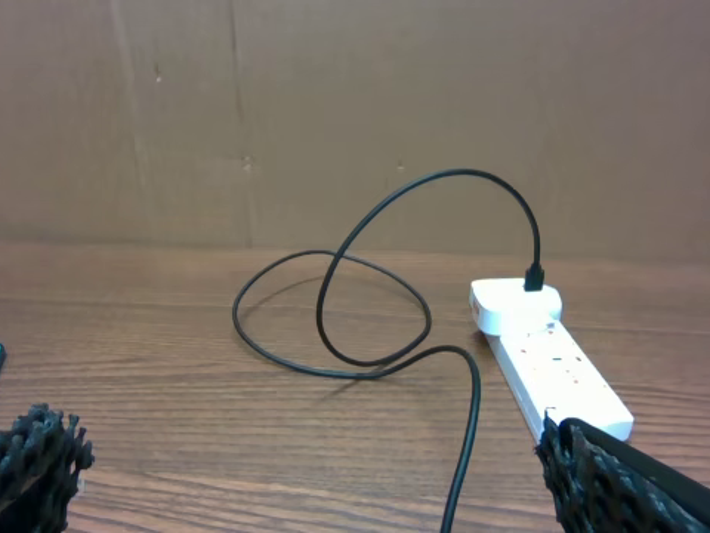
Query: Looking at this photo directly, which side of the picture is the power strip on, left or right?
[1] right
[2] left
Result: 1
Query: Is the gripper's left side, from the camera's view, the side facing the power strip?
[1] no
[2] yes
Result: 1
